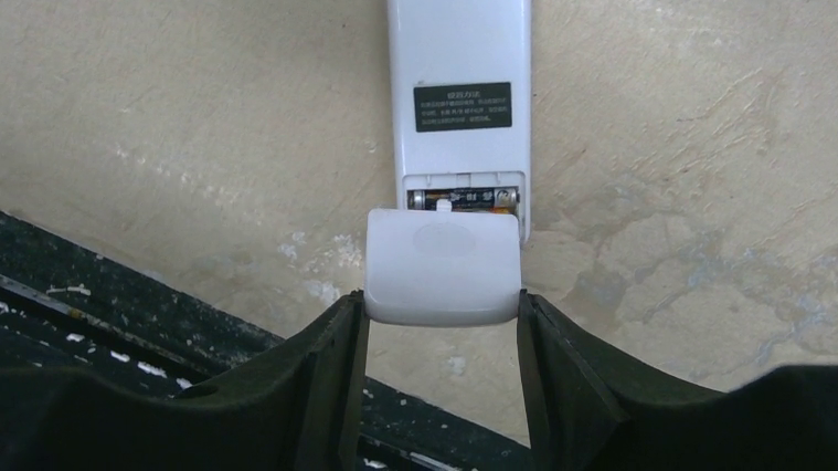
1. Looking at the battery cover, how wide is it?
around 2 in
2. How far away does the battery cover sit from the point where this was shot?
around 6 in
